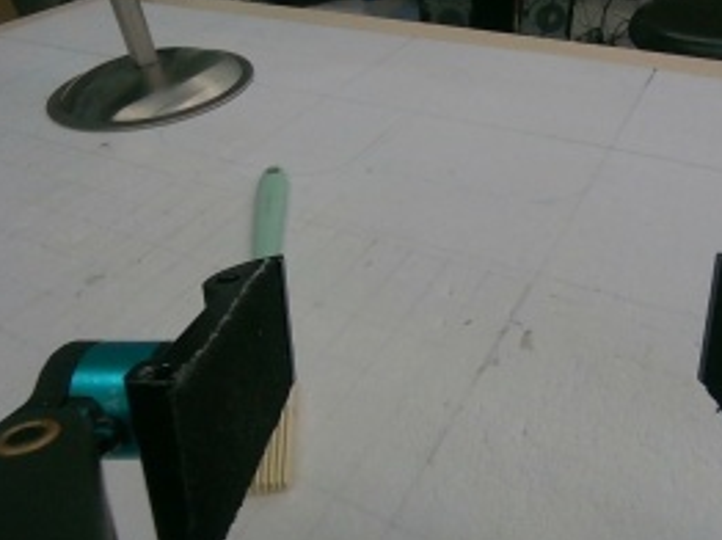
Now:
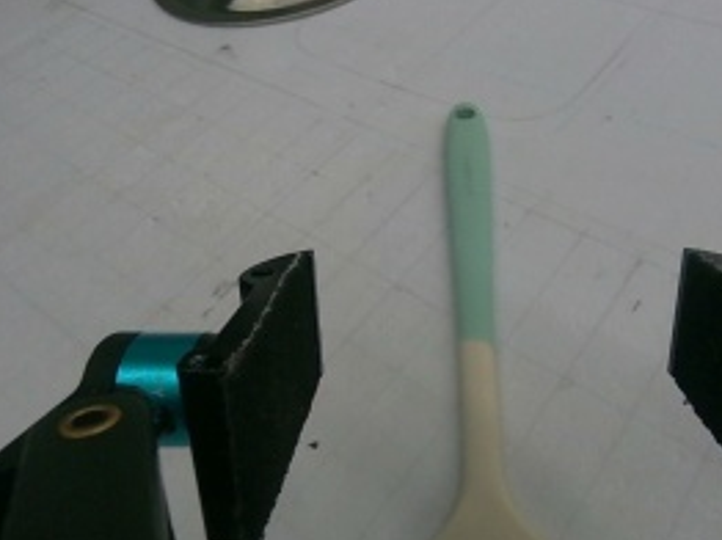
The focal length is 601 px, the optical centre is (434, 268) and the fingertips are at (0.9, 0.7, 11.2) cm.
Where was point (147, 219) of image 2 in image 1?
[36, 246]
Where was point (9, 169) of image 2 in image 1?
out of view
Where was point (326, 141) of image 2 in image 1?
[175, 194]
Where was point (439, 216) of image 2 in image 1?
[249, 229]
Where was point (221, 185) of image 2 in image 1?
[96, 224]
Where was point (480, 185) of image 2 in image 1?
[279, 210]
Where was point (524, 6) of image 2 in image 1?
[326, 112]
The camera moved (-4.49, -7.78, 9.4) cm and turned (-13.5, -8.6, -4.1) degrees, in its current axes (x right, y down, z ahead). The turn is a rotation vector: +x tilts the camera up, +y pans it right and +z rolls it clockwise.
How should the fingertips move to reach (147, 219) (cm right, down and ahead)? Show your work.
Match in image 1: (36, 246)
Lens distortion: small
With the camera's turn undone = (36, 246) rotated by (13.5, 8.6, 4.1) degrees = (149, 83)
Shift in y = 83 − 219 = -136 px
Pixels from centre = 83 − 268 = -185 px
Depth = (focal length × move down − pixels from centre × move ahead) / shift = (601 × (-7.78) − (-185) × 9.4) / (-136) = (-4675.78 − (-1739)) / (-136) = -2936.78 / (-136) = 21.6 cm
Right of the camera = (x − centre x) × depth / focal length = (147 − 434) × 21.6 / 601 = -10.3 cm
Down from the camera = (y − centre y) × depth / focal length = (219 − 268) × 21.6 / 601 = -1.8 cm
From the fingertips = (right, down, depth) − fingertips = (-10.3, -1.8, 21.6) − (0.9, 0.7, 11.2) = (-11.2, -2.5, 10.4) cm
Would the fingertips close on that exact spot? no
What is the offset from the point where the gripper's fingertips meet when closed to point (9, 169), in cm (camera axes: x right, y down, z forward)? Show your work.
Match in image 1: out of view, so can't triangulate
Depth by eye ≈ 24.3 cm
Right of the camera ≈ -17.4 cm
Down from the camera ≈ -4.1 cm
From the fingertips = (right, down, depth) − fingertips = (-17.4, -4.1, 24.3) − (0.9, 0.7, 11.2) = (-18.3, -4.8, 13.1) cm
Would the fingertips close on that exact spot? no
